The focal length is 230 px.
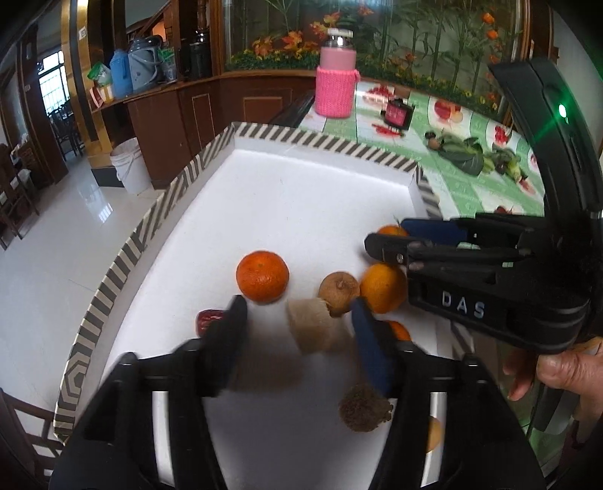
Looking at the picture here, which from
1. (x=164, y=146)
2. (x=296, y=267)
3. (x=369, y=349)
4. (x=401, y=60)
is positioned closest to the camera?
(x=369, y=349)

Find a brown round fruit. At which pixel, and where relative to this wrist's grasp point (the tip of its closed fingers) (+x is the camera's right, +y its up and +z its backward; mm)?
[338,290], offset (23, 9, -3)

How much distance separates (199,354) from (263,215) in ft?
0.470

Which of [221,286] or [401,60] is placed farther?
[401,60]

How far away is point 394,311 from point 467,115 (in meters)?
0.631

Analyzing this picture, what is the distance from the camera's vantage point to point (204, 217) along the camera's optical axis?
0.618 ft

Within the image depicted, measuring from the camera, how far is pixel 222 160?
0.780ft

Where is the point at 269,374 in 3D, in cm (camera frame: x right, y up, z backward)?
(-1.7, -7.4, -12.0)

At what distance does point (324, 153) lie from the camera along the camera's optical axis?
249 mm

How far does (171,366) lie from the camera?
0.210ft

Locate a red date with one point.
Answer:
(207,320)

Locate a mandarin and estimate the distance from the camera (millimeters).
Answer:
(262,277), 133 millimeters

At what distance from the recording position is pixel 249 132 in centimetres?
24.3

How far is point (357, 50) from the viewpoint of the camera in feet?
2.976

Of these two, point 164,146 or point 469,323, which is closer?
point 469,323

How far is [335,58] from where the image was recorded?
315 millimetres

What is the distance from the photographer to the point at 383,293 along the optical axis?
135mm

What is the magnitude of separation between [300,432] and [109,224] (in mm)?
1757

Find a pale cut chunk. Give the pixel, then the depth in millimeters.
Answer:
[312, 328], 116 millimeters

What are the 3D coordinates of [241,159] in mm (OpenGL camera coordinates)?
(-66, 101, -252)

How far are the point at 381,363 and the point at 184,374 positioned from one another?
0.069 m
